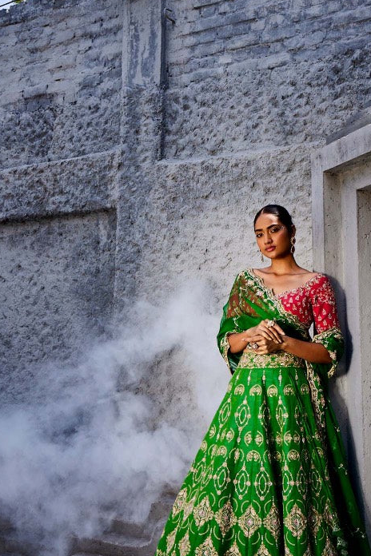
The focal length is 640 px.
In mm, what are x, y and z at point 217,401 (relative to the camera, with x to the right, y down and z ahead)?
(227, 840, 4415)

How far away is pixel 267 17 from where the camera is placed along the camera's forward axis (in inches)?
184

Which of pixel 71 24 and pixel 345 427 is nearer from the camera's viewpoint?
pixel 345 427

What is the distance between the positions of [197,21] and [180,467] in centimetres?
341

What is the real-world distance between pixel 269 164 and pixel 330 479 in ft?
7.69

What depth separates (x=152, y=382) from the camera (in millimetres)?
4791

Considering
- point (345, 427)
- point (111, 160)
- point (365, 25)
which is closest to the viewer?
point (345, 427)

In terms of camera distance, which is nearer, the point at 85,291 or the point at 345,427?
the point at 345,427

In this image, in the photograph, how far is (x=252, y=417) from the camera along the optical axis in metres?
2.67

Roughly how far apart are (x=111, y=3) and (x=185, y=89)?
4.07 ft

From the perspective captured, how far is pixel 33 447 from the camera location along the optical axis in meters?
5.17

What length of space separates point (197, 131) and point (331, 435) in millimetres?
2842

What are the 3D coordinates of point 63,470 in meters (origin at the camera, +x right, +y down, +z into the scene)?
(-0.89, 1.42, 4.88)

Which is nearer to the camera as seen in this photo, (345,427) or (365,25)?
(345,427)

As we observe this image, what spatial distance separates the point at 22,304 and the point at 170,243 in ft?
5.23

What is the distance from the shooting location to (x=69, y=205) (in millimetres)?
5445

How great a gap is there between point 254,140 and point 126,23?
1.71 metres

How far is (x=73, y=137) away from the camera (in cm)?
562

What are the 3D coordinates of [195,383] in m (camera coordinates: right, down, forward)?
(0.08, 0.74, 4.58)

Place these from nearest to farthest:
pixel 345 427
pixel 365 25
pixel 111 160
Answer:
pixel 345 427, pixel 365 25, pixel 111 160

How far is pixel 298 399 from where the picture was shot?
276 centimetres

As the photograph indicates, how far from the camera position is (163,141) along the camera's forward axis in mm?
5089

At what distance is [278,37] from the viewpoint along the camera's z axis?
15.1 ft
